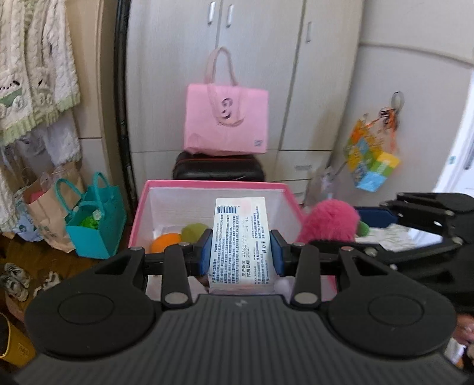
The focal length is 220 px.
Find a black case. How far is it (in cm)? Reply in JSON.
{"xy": [198, 166], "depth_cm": 81.1}
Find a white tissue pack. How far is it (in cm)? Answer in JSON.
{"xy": [240, 266], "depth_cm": 11.6}
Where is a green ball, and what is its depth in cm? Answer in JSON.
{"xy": [191, 233], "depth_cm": 30.8}
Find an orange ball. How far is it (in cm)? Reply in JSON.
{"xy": [157, 243], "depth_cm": 28.3}
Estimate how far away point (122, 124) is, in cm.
85.5
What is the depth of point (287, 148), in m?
1.088
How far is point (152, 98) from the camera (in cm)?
78.6
